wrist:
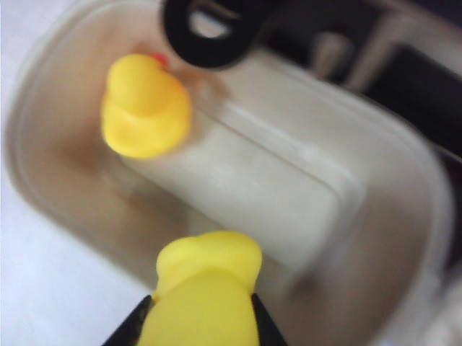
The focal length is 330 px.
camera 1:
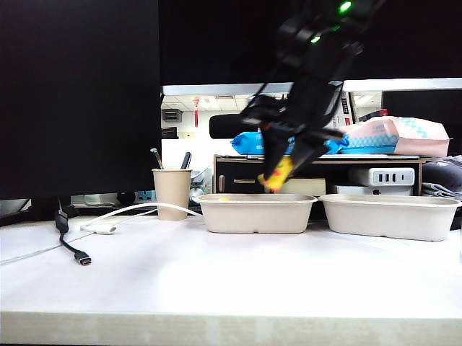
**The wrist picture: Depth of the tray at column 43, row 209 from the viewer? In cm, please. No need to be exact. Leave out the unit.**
14

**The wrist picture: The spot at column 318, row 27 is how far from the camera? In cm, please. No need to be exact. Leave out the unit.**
10

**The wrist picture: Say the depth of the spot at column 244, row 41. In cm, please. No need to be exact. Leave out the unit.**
11

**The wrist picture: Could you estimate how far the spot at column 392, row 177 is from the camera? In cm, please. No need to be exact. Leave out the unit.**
14

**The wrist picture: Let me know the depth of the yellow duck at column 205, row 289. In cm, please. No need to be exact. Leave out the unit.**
8

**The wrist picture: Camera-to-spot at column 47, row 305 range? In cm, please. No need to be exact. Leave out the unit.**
19

